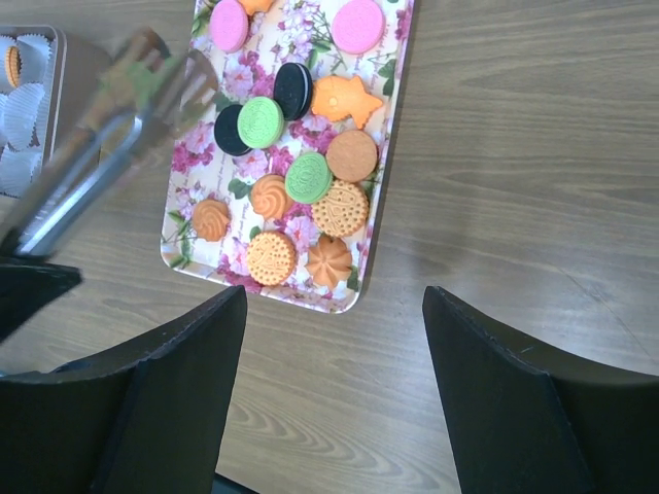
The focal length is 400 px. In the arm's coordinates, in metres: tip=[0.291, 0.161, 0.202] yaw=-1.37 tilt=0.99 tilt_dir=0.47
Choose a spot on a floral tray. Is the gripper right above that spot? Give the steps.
Floral tray: pixel (291, 33)
Going straight down, the gripper lands at: (422, 281)
Error right in the image ~ -0.108 m
Error up in the image ~ 0.221 m
Image right, in the arm's axes = (cos(yaw), sin(yaw)) = (cos(-1.37), sin(-1.37)) = (0.199, -0.980)
Image up, in the arm's axes = (-sin(yaw), cos(yaw)) = (0.980, 0.199)
Move = error right * image right + error up * image up = -0.108 * (0.199, -0.980) + 0.221 * (0.980, 0.199) = (0.195, 0.150) m
New position = tip + move = (0.291, 0.161) + (0.195, 0.150) = (0.486, 0.311) m
Distance to move = sqrt(0.195**2 + 0.150**2) = 0.246 m
Lined up (within 0.02 m)? 0.246 >= 0.02, so no
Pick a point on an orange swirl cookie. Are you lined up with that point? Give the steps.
Orange swirl cookie: pixel (271, 201)
Going straight down, the gripper lands at: (422, 281)
Error right in the image ~ -0.125 m
Error up in the image ~ 0.069 m
Image right, in the arm's axes = (cos(yaw), sin(yaw)) = (cos(-1.37), sin(-1.37)) = (0.199, -0.980)
Image up, in the arm's axes = (-sin(yaw), cos(yaw)) = (0.980, 0.199)
Move = error right * image right + error up * image up = -0.125 * (0.199, -0.980) + 0.069 * (0.980, 0.199) = (0.043, 0.136) m
New position = tip + move = (0.291, 0.161) + (0.043, 0.136) = (0.334, 0.297) m
Distance to move = sqrt(0.043**2 + 0.136**2) = 0.143 m
Lined up (within 0.02 m)? 0.143 >= 0.02, so no
